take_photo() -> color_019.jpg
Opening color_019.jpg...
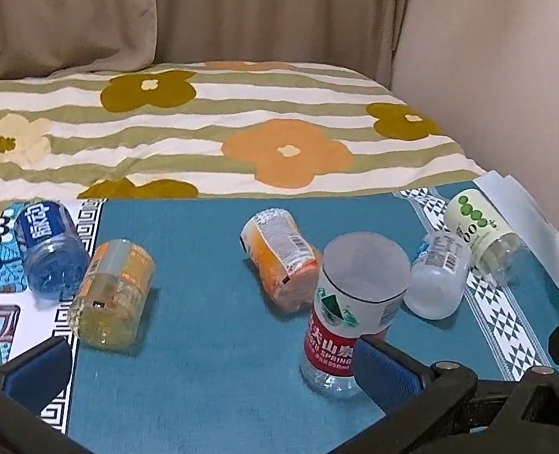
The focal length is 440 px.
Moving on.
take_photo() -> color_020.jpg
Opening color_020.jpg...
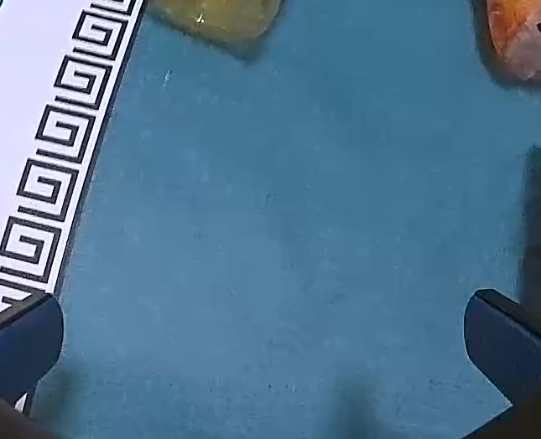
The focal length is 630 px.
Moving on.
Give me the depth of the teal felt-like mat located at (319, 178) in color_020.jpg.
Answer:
26 cm.
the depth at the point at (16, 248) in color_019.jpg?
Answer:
41 cm.
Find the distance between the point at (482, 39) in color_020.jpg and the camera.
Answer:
31 cm.
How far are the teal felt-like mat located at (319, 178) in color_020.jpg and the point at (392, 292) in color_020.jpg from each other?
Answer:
6 cm.
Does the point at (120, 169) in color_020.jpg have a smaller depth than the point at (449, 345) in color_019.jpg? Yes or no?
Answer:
Yes.
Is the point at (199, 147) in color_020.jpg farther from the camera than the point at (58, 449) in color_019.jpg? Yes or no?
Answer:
Yes.
